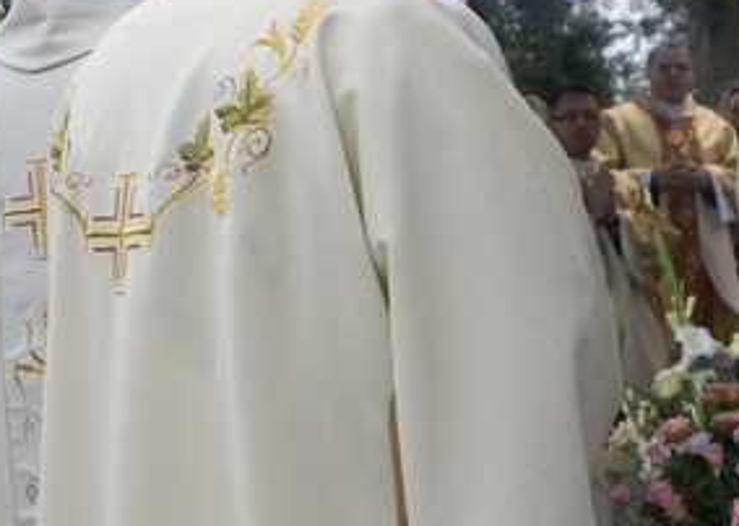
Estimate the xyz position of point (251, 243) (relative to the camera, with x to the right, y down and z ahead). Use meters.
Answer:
(-0.13, -0.02, 2.66)

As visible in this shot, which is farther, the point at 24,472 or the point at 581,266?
the point at 24,472

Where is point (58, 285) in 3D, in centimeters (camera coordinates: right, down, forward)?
(-36, 3, 294)

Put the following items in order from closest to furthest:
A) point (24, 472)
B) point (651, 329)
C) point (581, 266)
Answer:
point (581, 266) < point (24, 472) < point (651, 329)

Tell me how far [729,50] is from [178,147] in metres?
16.5

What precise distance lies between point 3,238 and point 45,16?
0.34 m

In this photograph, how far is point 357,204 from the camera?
8.68ft

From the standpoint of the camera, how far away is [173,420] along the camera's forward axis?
108 inches

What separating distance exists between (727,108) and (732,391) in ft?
17.3

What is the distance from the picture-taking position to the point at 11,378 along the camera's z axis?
375 centimetres

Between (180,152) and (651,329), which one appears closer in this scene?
(180,152)

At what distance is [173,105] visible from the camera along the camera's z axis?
2.77m

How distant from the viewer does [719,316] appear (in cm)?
954

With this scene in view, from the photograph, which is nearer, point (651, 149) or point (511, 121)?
point (511, 121)

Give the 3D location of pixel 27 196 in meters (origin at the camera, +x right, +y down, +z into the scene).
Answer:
(-0.51, -0.10, 3.74)

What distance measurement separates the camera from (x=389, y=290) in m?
2.61

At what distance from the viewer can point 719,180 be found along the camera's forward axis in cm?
941

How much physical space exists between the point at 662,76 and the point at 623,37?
24.3m

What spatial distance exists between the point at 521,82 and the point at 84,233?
3079 cm

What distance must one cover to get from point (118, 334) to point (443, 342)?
1.39 ft

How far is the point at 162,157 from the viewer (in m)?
2.77

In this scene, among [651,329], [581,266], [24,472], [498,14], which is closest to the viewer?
[581,266]

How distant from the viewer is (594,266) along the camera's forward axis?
2.68 metres
